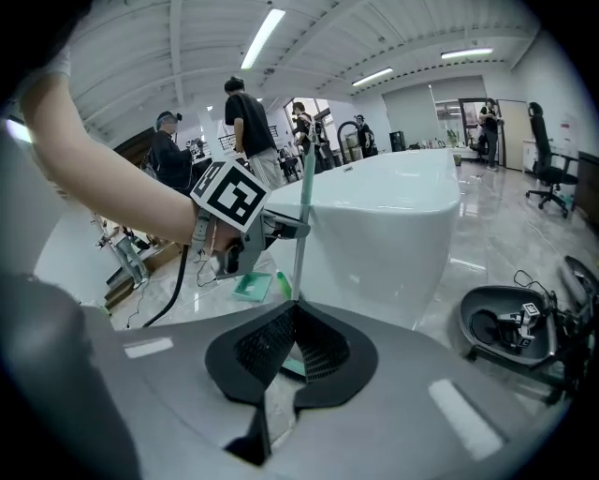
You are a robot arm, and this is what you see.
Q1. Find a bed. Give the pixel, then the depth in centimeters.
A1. I don't see a bed.

Q2. Between pixel (248,284) and pixel (182,217), which is nearer the lens?
A2. Closer: pixel (182,217)

